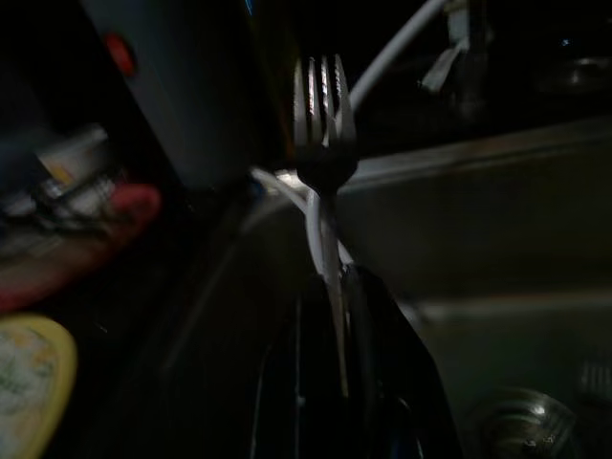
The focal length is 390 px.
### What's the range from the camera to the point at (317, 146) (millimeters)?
That's 124 mm.

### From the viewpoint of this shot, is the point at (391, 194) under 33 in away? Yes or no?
Yes.

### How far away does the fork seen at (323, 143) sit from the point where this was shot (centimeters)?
Estimated at 12.9 cm.

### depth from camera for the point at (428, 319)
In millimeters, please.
That's 442 mm.

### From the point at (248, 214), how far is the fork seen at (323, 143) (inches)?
Somewhere around 11.8 in.

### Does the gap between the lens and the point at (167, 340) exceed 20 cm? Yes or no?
Yes.

